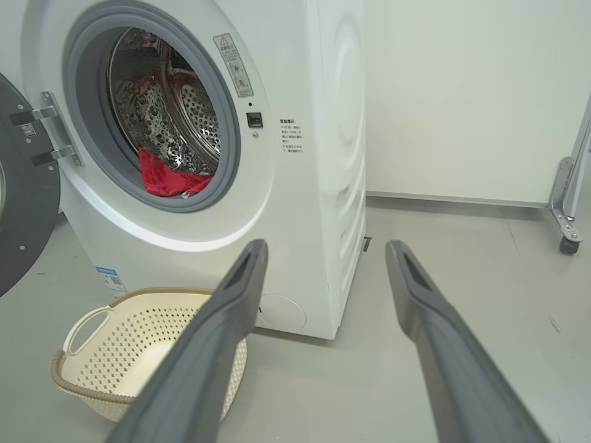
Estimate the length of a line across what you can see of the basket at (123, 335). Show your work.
True span ≈ 23.6 cm
Edge pixels: (79, 397), (157, 289)
Span in the image = sqrt((157 - 79)^2 + (397 - 289)^2) = 133 px
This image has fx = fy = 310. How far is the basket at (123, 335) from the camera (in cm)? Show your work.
Depth = focal length * true span / span in the image = 310 * 23.6 / 133 = 55.0 cm
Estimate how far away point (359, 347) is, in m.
0.642
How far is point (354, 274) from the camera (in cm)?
84.9
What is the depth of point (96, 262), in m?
0.703
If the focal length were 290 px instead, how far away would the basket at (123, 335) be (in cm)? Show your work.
Depth = focal length * true span / span in the image = 290 * 23.6 / 133 = 51.5 cm
